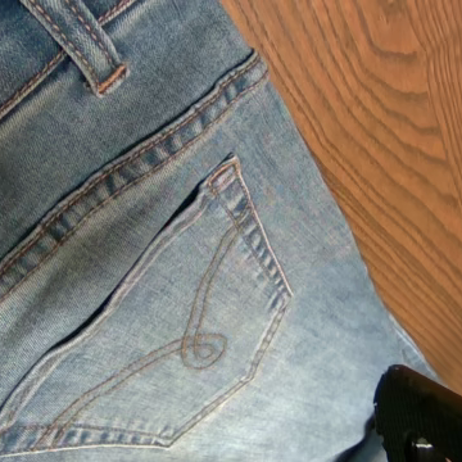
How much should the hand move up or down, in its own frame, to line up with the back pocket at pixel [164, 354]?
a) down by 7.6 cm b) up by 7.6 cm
a)

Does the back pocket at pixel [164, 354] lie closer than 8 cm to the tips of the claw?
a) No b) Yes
a)

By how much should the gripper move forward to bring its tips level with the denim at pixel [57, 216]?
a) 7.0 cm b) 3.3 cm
a)

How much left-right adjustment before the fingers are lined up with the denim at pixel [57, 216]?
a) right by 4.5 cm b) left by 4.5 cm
b)

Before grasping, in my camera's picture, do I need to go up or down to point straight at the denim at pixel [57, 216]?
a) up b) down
a)

